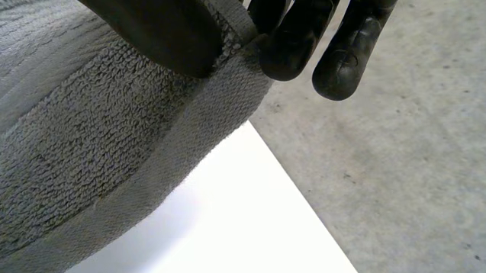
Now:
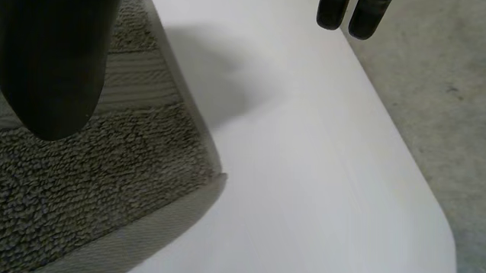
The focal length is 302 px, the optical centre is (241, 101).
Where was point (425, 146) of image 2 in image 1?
[338, 224]
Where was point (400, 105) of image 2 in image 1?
[313, 191]
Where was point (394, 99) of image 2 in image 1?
[308, 186]
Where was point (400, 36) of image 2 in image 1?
[301, 136]
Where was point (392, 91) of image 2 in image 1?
[305, 179]
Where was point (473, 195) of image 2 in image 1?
[382, 263]
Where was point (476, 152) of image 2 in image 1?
[375, 226]
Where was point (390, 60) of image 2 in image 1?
[298, 155]
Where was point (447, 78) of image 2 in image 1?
[341, 167]
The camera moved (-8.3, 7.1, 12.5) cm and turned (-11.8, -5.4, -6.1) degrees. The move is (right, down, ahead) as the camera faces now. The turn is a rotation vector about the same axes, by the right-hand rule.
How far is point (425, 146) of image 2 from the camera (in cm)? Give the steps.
Same point in image 1: (338, 224)
Lens distortion: small
Without the rotation = (338, 224) rotated by (11.8, 5.4, 6.1) degrees = (353, 170)
Parallax in x = 353 - 425 = -72 px
Pixels from centre = 353 - 241 = 112 px
Depth = (focal length × move right - pixels from centre × move ahead) / parallax = (302 × (-8.3) - 112 × 12.5) / (-72) = (-2506.6 - 1400) / (-72) = -3906.6 / (-72) = 54.3 cm
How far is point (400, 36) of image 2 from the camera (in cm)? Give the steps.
Same point in image 1: (301, 136)
Lens distortion: small
Without the rotation = (301, 136) rotated by (11.8, 5.4, 6.1) degrees = (330, 82)
Parallax in x = 330 - 400 = -70 px
Pixels from centre = 330 - 241 = 89 px
Depth = (focal length × move right - pixels from centre × move ahead) / parallax = (302 × (-8.3) - 89 × 12.5) / (-70) = (-2506.6 - 1112.5) / (-70) = -3619.1 / (-70) = 51.7 cm
